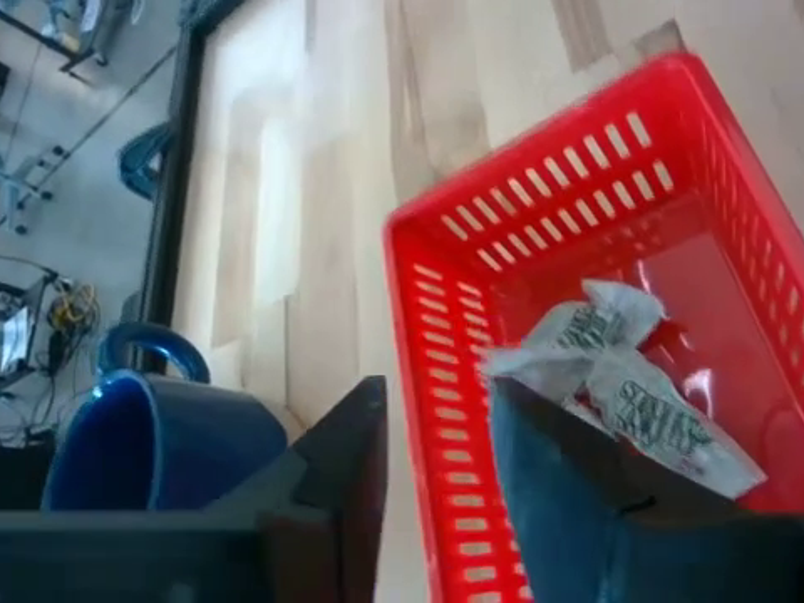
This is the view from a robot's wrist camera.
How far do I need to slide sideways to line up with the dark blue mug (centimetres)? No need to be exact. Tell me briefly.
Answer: About 10 cm to the left.
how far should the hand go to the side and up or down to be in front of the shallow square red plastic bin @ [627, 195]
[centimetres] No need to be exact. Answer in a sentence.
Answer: Go 7 cm to the right and 3 cm up.
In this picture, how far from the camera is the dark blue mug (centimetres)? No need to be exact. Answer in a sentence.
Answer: The depth is 21 cm.
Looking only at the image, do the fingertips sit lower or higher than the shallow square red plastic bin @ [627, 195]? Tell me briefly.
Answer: In the image, the fingertips appear lower than the shallow square red plastic bin @ [627, 195].
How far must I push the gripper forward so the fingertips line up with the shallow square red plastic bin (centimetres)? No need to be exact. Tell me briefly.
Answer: Looks like 10 cm.
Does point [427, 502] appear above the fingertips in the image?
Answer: No.
